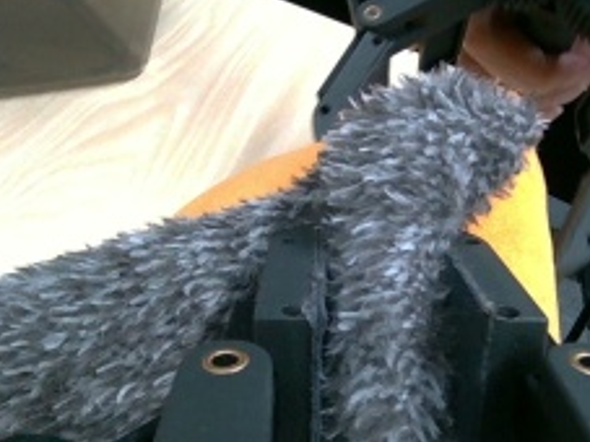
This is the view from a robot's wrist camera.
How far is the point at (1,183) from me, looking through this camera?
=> 251mm
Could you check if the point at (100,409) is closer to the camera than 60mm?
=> no
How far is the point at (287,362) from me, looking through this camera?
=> 77mm
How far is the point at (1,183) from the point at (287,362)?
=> 218mm
